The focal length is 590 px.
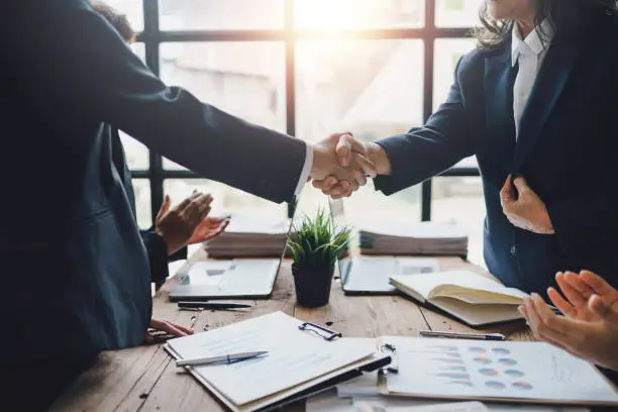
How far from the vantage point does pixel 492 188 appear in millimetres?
1746

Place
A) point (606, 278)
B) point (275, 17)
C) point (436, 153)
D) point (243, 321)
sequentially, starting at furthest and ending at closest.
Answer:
1. point (275, 17)
2. point (436, 153)
3. point (606, 278)
4. point (243, 321)

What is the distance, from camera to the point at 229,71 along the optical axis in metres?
2.47

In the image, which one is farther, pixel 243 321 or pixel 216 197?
pixel 216 197

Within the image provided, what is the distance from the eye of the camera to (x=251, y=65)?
8.04 feet

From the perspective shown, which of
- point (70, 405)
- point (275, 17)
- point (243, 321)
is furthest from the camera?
point (275, 17)

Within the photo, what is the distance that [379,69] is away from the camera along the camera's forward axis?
2428mm

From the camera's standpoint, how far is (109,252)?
1.05m

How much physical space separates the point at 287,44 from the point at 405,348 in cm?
162

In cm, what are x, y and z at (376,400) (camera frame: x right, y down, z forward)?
(10, 29, 87)

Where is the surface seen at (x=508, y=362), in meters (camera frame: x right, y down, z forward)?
(0.33, 0.26, 0.99)

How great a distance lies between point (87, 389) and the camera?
0.91 metres

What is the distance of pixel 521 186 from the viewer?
155 centimetres

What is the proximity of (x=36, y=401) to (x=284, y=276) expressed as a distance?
86 cm

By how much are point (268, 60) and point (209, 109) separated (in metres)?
1.33

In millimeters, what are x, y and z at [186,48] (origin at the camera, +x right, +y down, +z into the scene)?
(-509, -651, 2449)

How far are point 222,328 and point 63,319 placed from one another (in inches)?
12.5

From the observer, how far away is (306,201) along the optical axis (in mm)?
2393

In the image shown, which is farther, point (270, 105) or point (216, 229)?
point (270, 105)

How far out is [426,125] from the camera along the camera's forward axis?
1944 mm

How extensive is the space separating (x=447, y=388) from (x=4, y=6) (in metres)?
0.90

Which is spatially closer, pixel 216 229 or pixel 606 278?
pixel 606 278

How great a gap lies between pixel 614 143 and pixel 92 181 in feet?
4.07
